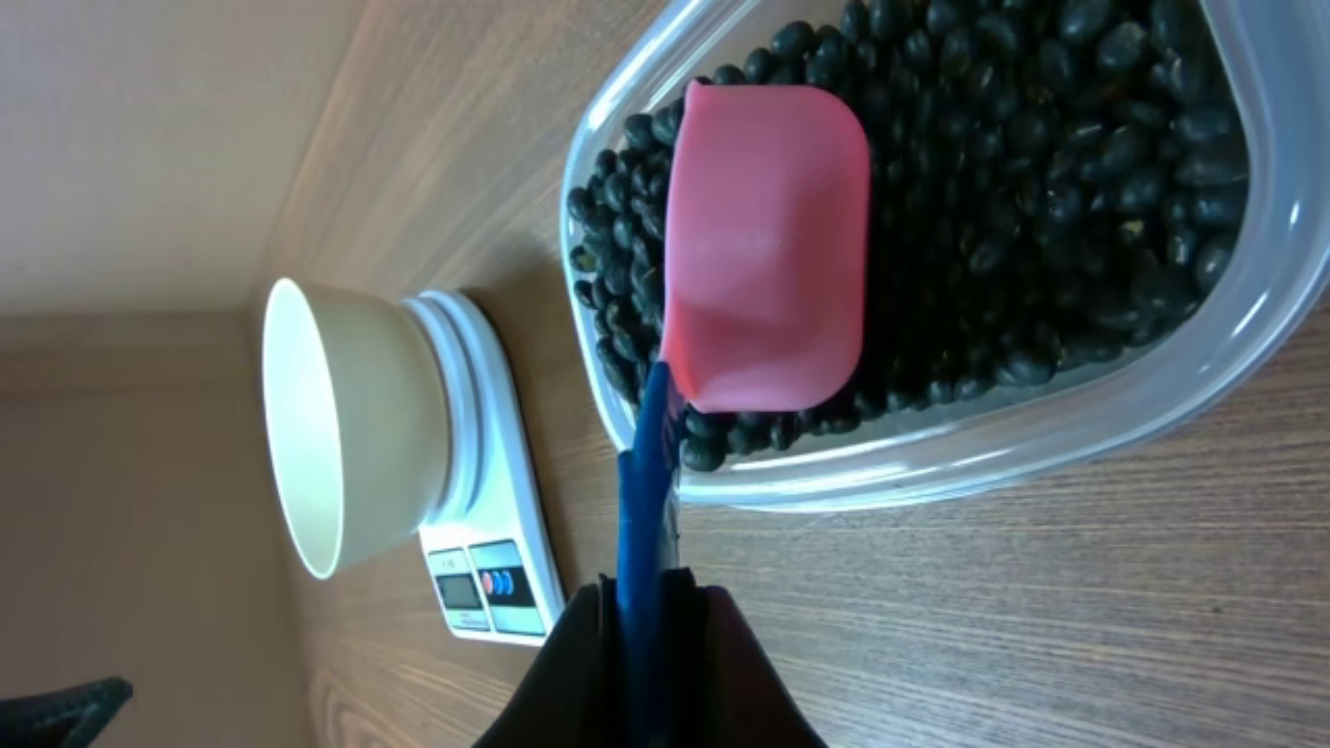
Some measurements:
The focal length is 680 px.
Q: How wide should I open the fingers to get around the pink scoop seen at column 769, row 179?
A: 0.038 metres
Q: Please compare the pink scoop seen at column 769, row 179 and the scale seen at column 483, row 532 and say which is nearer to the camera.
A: the pink scoop
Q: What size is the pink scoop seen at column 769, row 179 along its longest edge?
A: 0.064 metres
